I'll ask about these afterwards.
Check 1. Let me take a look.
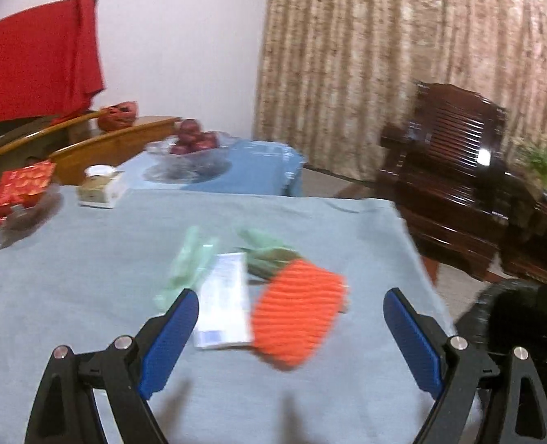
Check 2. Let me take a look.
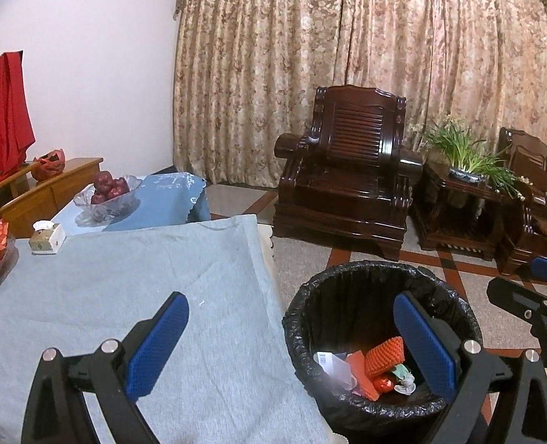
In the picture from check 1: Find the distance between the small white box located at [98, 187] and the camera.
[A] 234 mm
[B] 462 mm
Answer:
B
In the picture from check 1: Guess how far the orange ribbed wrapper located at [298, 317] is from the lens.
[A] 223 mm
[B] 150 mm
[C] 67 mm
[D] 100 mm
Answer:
A
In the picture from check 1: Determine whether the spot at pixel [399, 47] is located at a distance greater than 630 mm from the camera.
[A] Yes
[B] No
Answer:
A
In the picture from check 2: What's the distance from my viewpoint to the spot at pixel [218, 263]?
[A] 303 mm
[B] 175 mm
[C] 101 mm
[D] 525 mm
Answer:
D
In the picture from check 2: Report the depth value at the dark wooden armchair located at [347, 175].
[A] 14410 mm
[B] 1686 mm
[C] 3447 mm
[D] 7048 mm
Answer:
B
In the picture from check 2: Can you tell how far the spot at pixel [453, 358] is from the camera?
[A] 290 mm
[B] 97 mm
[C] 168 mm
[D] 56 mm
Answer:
D
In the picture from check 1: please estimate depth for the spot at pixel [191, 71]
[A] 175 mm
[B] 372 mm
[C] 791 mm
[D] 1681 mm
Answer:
D
